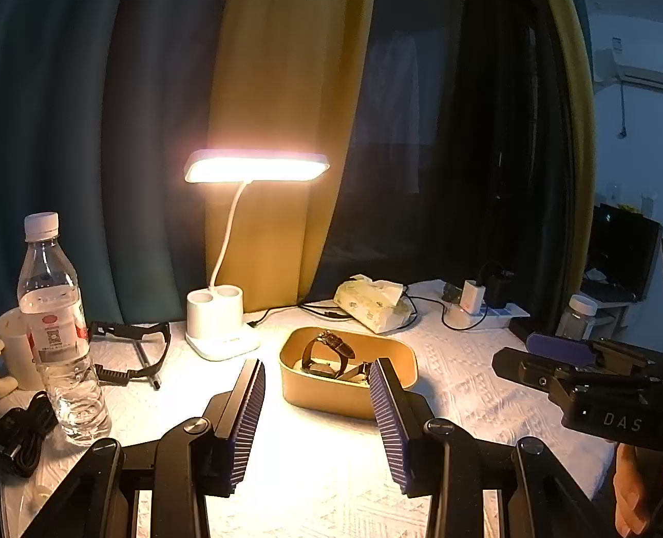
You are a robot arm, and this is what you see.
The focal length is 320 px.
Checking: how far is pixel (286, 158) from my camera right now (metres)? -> Roughly 0.296 m
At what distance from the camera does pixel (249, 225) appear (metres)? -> Roughly 0.490 m
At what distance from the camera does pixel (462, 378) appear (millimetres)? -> Roughly 422 mm
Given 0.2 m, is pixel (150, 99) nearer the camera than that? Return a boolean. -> False
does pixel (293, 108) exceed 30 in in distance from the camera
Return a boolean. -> False
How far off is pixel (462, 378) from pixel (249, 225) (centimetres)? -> Roughly 40.5 cm
